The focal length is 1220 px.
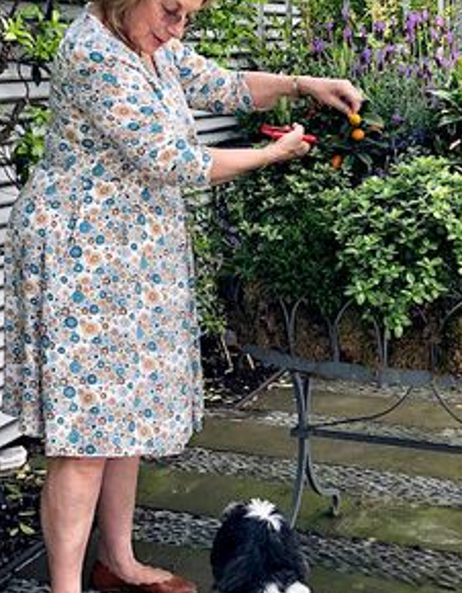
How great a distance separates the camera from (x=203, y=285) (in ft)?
13.0

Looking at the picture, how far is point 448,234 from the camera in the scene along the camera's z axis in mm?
2677

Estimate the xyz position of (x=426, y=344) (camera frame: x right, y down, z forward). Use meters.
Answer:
(0.45, 0.11, 2.82)

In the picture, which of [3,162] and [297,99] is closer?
[297,99]

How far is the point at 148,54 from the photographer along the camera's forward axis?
8.99 feet

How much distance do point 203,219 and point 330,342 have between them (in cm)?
133

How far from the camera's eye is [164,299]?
9.27 feet

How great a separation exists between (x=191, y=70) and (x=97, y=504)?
43.9 inches

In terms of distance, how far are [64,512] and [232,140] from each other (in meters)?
3.00

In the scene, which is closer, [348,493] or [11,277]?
[11,277]

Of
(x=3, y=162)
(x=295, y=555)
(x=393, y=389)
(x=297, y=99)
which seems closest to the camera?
(x=295, y=555)

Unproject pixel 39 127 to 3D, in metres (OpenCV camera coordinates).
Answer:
(-0.59, -0.52, 3.71)

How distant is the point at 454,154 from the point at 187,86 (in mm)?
692

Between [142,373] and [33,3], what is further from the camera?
[33,3]

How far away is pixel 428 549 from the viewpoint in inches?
134

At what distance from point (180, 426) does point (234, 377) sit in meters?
2.22

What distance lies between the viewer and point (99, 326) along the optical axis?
8.97 feet

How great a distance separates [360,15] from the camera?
5.52 metres

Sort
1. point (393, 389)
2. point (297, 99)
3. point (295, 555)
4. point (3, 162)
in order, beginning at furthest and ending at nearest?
point (393, 389) > point (3, 162) > point (297, 99) > point (295, 555)

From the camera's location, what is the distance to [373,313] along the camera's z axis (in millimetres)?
2783

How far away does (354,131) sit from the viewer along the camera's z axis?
9.86 feet

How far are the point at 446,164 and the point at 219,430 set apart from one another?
6.17 ft

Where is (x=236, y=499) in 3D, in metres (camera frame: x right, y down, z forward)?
(0.02, 0.62, 3.78)
